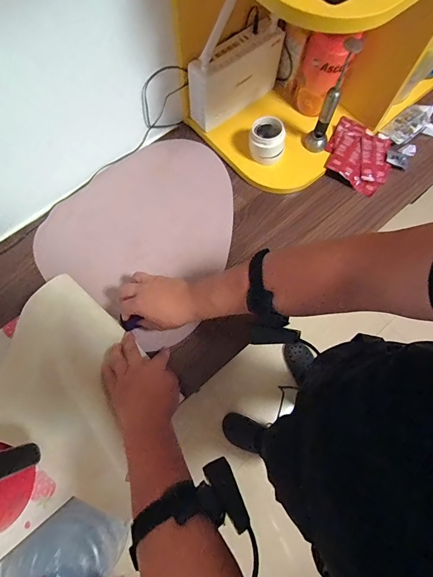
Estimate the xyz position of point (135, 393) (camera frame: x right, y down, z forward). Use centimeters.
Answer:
(-11.4, 14.9, 47.6)

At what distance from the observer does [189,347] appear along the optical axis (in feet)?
1.870

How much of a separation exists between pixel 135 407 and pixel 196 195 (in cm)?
42.1

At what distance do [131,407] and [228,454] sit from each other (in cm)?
100.4

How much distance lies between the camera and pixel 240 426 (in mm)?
1345

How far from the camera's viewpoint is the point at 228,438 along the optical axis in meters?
1.332

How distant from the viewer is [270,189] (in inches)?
26.55

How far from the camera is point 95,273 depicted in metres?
0.630

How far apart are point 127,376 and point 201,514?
22.2cm

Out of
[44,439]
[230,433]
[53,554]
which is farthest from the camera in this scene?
[230,433]

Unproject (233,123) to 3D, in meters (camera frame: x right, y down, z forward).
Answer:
(0.035, -0.342, 0.693)

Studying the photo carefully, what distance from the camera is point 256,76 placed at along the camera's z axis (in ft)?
2.142

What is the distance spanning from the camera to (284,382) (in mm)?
1362

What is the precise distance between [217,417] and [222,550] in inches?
41.72

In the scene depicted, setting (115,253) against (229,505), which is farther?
(115,253)

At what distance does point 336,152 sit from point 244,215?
0.228 m

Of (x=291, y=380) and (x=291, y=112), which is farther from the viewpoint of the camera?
(x=291, y=380)

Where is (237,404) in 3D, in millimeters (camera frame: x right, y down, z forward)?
(84, 474, 1365)

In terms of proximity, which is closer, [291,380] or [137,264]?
[137,264]

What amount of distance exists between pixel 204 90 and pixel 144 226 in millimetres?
271

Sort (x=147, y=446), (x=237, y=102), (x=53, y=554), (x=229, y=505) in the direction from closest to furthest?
1. (x=229, y=505)
2. (x=147, y=446)
3. (x=237, y=102)
4. (x=53, y=554)

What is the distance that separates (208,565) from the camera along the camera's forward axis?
293mm

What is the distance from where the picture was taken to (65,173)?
69.9 centimetres
